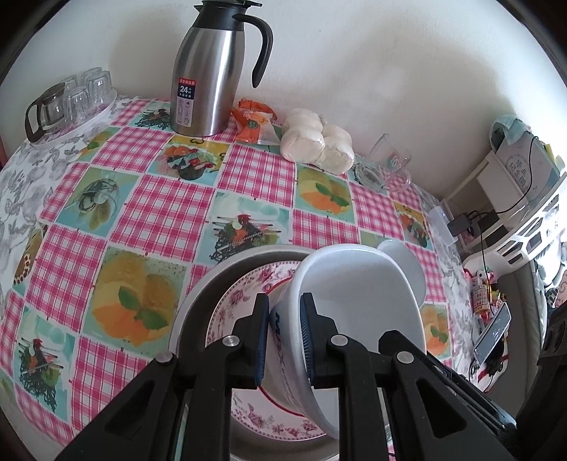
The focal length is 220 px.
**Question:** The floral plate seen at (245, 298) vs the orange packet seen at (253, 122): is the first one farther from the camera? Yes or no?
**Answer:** no

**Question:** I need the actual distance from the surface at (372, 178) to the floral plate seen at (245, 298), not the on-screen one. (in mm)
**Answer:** The segment joining the surface at (372, 178) and the floral plate seen at (245, 298) has a length of 388 mm.

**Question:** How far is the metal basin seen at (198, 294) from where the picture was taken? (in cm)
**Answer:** Measured from the camera, the metal basin seen at (198, 294) is 17.5 cm away.

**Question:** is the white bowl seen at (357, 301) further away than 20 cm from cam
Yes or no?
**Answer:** no

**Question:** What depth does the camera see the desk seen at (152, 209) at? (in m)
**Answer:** In this image, the depth of the desk seen at (152, 209) is roughly 0.263 m.

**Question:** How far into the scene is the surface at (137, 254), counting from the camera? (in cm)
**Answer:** From where the picture was taken, the surface at (137, 254) is about 22.7 cm away.

